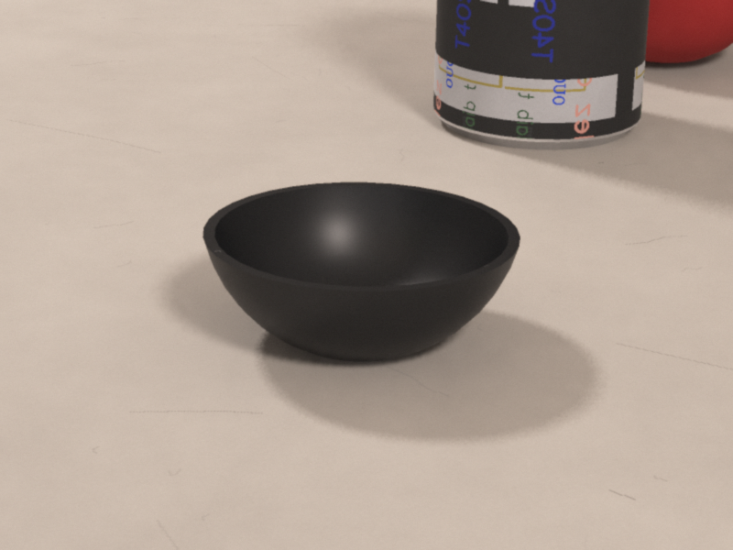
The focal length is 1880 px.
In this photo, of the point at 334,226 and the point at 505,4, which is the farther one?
the point at 505,4

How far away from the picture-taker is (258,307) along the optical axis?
45.9cm

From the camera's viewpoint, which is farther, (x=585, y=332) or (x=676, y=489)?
(x=585, y=332)

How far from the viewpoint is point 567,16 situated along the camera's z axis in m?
0.622

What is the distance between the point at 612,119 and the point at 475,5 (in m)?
0.062

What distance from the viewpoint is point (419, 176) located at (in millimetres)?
614

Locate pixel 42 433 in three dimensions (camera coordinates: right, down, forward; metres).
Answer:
(-0.075, 0.036, 0.433)

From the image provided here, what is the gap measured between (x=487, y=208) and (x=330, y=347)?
0.067 metres

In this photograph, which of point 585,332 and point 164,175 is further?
point 164,175

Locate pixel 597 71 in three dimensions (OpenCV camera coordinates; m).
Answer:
(0.078, -0.068, 0.633)

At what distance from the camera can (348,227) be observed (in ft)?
1.691

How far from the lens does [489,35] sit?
2.069 feet

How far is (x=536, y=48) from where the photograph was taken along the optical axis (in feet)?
2.055

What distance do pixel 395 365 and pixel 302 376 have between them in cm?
2.4

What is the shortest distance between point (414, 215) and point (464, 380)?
0.065m

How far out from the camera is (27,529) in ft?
1.282

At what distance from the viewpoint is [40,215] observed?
571 millimetres
